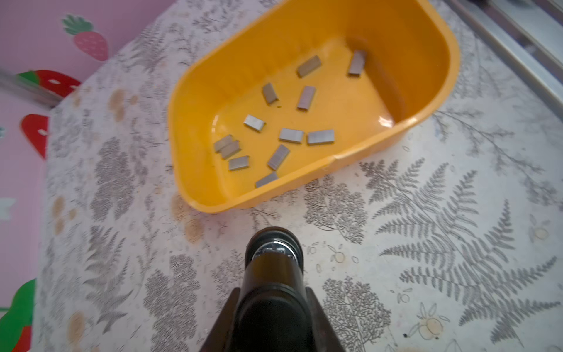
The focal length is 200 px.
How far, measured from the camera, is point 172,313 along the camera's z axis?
0.241m

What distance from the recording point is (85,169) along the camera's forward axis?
1.233 ft

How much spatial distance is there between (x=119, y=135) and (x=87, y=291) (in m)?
0.245

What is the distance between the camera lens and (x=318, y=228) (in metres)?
0.201

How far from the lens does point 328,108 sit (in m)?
0.220

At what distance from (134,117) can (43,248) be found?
11.40 inches

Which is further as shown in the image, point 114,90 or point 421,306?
point 114,90

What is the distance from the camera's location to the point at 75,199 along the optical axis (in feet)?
1.203

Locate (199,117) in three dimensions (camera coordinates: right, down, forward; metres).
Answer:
(-0.094, -0.080, 0.251)

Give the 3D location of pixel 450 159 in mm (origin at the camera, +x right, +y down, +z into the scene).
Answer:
(157, -21, 174)

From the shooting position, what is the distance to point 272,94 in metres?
0.246

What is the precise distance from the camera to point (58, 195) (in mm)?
391

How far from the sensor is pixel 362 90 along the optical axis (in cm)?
21.1

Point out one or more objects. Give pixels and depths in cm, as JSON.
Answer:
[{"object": "tray", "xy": [195, 91], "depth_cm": 23.7}, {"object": "stapler", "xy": [274, 265], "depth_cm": 8.3}]

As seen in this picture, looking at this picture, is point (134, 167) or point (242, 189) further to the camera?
point (134, 167)

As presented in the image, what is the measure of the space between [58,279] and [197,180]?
346mm

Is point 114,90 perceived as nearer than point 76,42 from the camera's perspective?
Yes

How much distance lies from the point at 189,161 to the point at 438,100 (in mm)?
221
